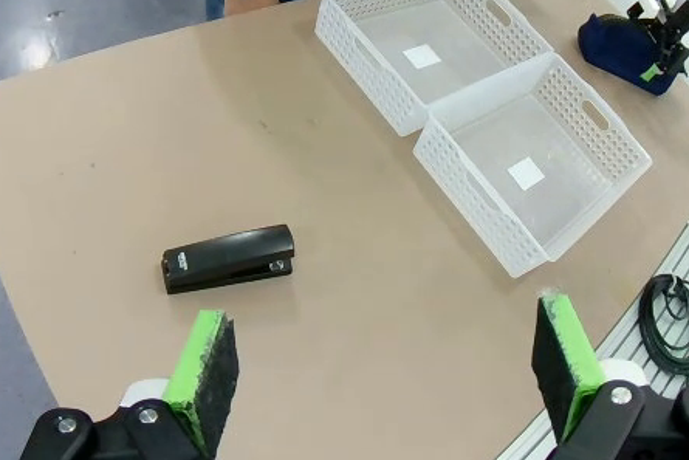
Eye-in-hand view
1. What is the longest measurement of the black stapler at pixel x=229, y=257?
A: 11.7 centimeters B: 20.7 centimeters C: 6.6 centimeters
A
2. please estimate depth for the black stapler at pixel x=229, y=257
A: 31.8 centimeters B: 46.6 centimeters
B
